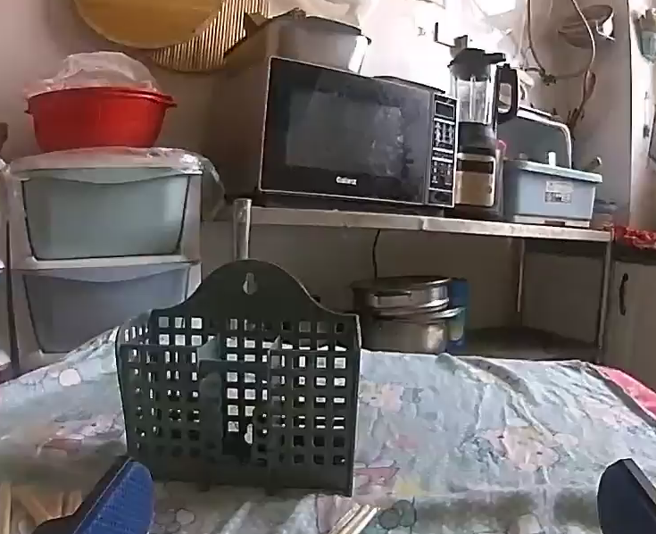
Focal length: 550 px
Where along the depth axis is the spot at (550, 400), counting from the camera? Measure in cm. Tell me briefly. Looks like 59 cm.
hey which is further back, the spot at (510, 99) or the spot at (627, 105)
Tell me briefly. Probably the spot at (627, 105).
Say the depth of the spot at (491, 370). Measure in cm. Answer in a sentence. It's 72 cm away.
